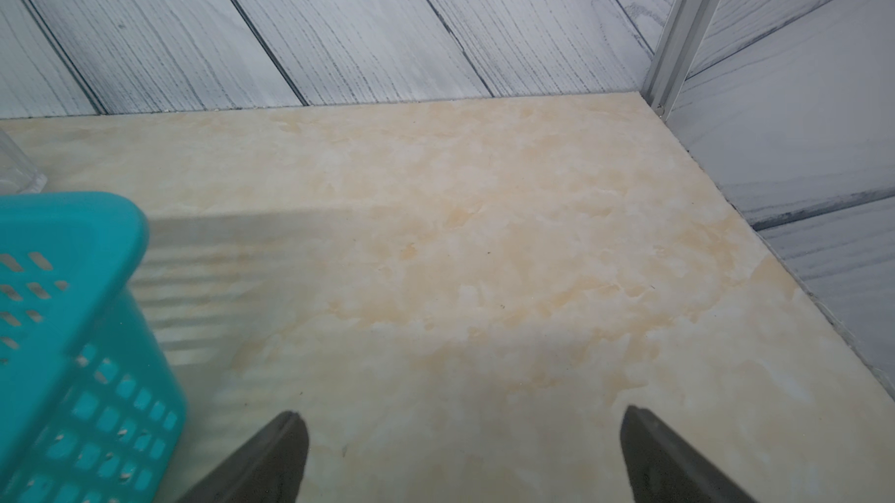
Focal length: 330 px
What's the left-right and up-down distance between where the gripper is pointing and the teal basket at <76, 229>?
(1) 13.8 cm to the right, then 3.5 cm down (2) 13.8 cm to the right, then 3.5 cm up (3) 13.8 cm to the left, then 3.5 cm up (4) 13.8 cm to the left, then 3.5 cm down
3
please estimate depth for the teal basket at <76, 229>
(1) 2.7 cm (2) 5.6 cm (3) 11.6 cm
3
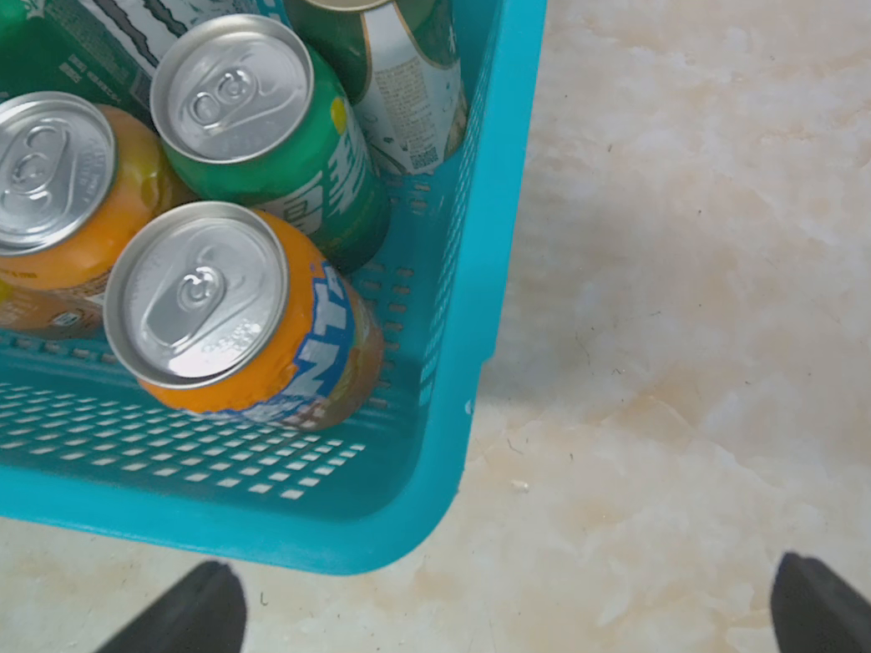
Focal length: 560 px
please estimate depth for the Fanta can at <240, 316>
(1) 2.2 cm (2) 16.5 cm (3) 8.4 cm (4) 4.3 cm
2
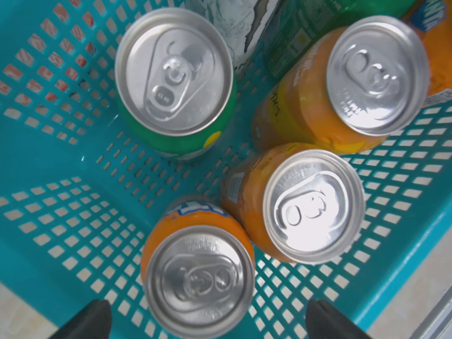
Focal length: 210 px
please estimate depth for the orange aluminium can at <200, 282>
(1) 10.2 cm (2) 6.0 cm
1
